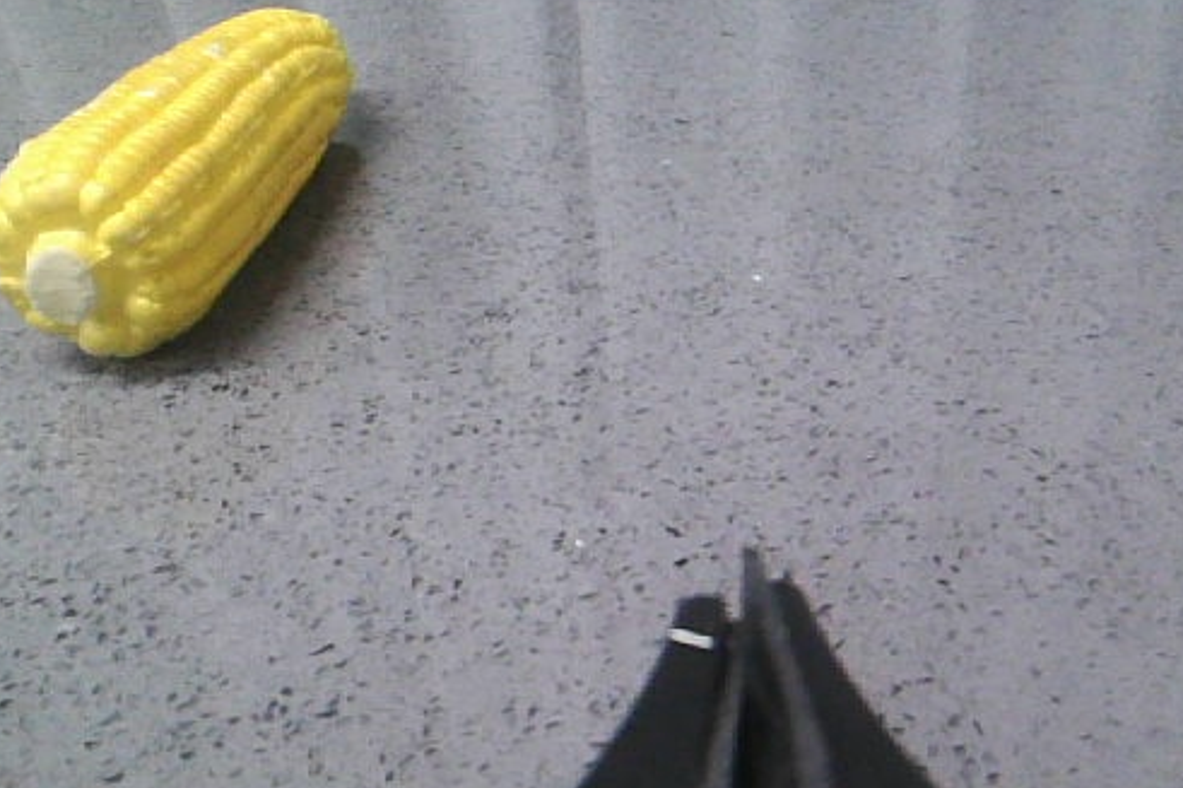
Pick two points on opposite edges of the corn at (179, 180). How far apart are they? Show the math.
True size ~ 5.2 cm
Edge pixels: (114, 82), (237, 267)
Apparent size = sqrt((237 - 114)**2 + (267 - 82)**2) = 222 px
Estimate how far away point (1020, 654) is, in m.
0.198
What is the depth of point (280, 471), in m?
0.241
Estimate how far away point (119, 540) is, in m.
0.224
